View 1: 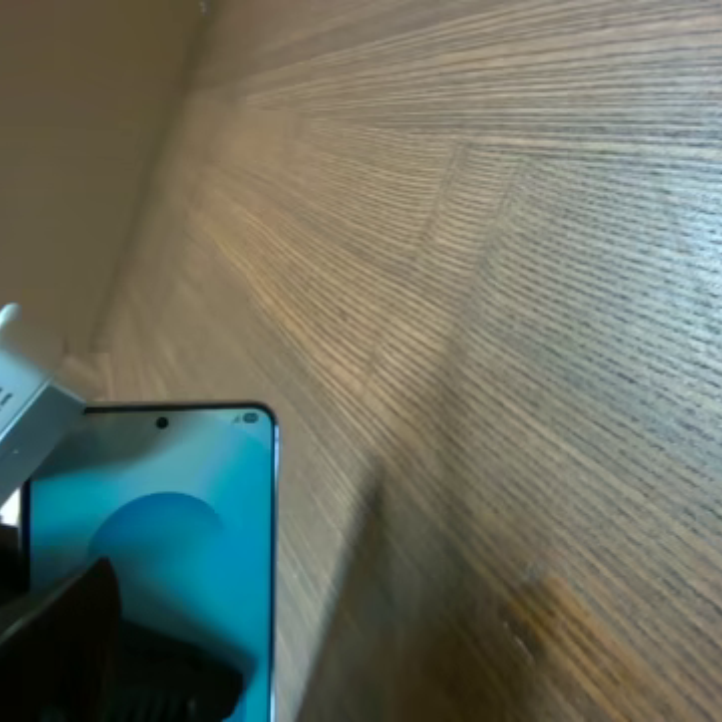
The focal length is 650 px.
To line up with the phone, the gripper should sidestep left.
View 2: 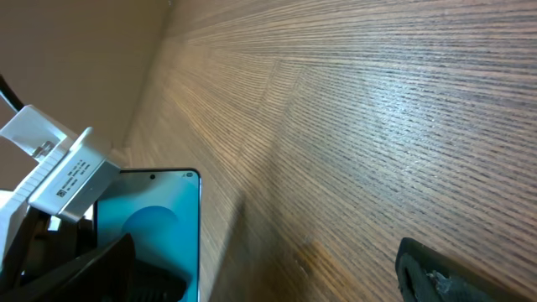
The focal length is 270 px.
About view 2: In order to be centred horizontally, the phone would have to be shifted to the right.
